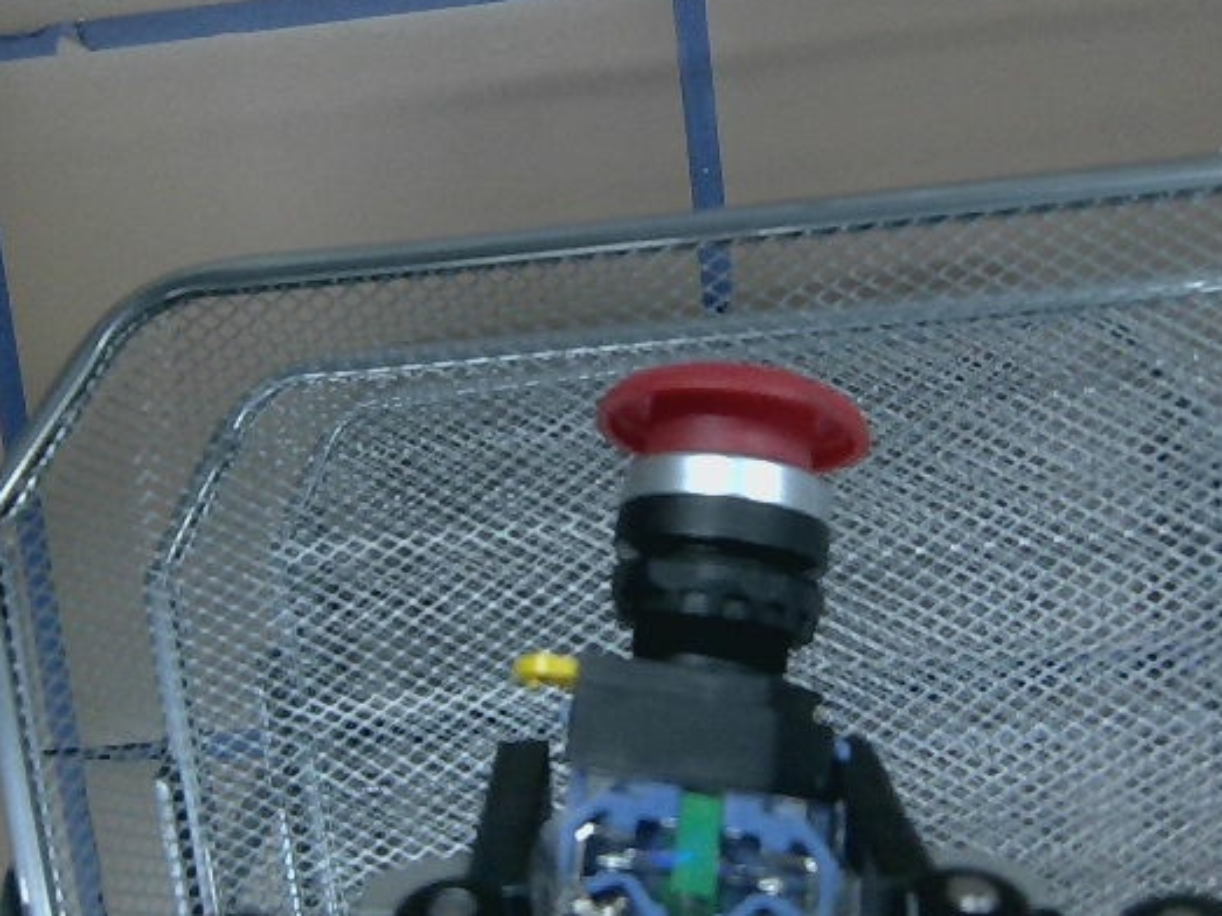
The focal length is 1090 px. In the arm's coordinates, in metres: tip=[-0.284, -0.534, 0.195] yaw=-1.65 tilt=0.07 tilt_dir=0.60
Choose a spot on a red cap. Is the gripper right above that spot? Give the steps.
Red cap: pixel (779, 414)
Going straight down, the gripper lands at: (667, 557)
Gap right in the picture ≈ 0.013 m
Gap up in the picture ≈ 0.058 m
Picture right, in the arm's axes = (cos(yaw), sin(yaw)) = (cos(-1.65), sin(-1.65)) = (-0.079, -0.997)
Picture up, in the arm's axes = (-sin(yaw), cos(yaw)) = (0.997, -0.079)
Move = gap right × picture right + gap up × picture up = 0.013 × (-0.079, -0.997) + 0.058 × (0.997, -0.079) = (0.057, -0.018) m
New position = tip + move = (-0.284, -0.534) + (0.057, -0.018) = (-0.227, -0.552) m
Length of the move = √(0.057² + (-0.018)²) = 0.060 m
Lined up (within 0.02 m)? 0.060 ≥ 0.02, so no
